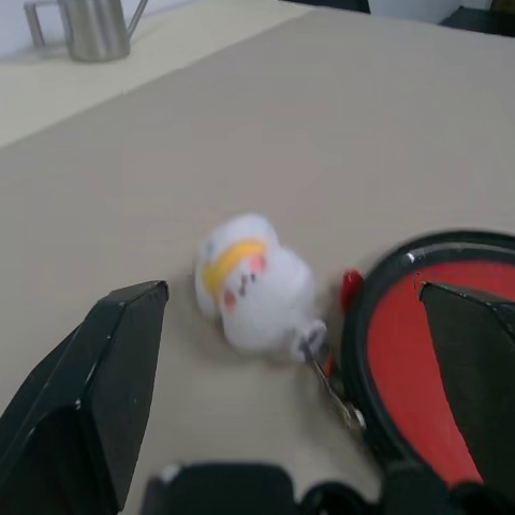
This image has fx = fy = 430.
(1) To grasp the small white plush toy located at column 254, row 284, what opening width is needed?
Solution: Around 5 centimeters.
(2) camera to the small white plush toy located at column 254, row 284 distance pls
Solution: Around 18 centimeters.
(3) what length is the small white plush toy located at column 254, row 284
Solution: Around 7 centimeters.
